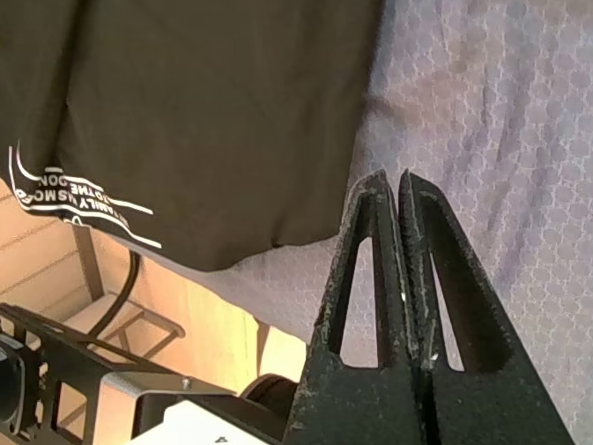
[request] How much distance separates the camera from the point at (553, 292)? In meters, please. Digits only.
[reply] 0.229
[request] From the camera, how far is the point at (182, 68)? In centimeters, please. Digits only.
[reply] 27.2
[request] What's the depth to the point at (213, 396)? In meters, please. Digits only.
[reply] 0.585
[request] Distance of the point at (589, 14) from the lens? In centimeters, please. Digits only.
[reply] 17.6
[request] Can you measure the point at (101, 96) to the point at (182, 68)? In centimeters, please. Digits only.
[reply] 6.5
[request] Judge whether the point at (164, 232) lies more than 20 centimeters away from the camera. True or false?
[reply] true
